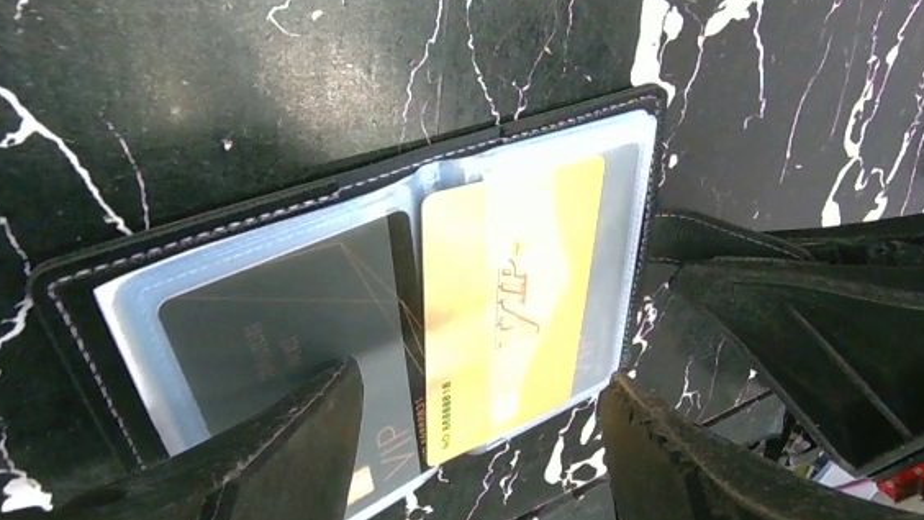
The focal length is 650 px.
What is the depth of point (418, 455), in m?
0.183
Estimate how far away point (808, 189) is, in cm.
26.4
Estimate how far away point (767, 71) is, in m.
0.208
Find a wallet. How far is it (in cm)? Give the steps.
Position in the image: (467, 263)
Edges: (101, 427), (643, 250)
Size in the image = sqrt((643 - 101)^2 + (427 - 250)^2) = 570 px
Real size ≈ 15.3 cm
Distance from the camera = focal length * real size / size in the image = 650 * 15.3 / 570 = 17.4 cm
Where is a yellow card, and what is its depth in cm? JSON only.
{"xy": [507, 241], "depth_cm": 16.3}
